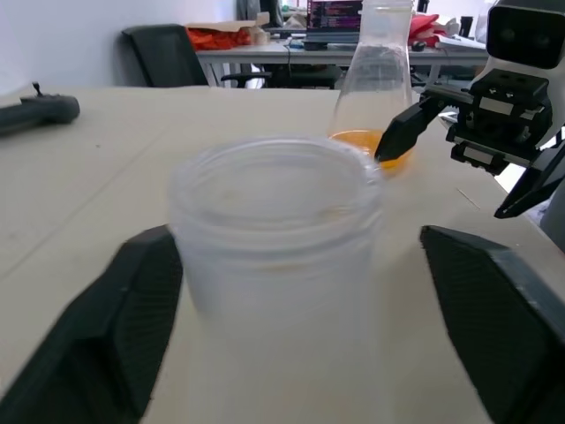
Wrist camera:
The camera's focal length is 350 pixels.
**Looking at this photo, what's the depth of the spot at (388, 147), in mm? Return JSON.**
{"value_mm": 238}

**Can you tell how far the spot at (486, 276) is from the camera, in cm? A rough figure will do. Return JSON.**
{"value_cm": 7}

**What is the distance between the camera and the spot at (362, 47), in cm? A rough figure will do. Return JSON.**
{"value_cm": 33}

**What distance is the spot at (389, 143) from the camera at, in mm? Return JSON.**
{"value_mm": 236}

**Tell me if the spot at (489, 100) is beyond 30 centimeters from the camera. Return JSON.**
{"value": false}

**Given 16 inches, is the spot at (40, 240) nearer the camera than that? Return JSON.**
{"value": true}

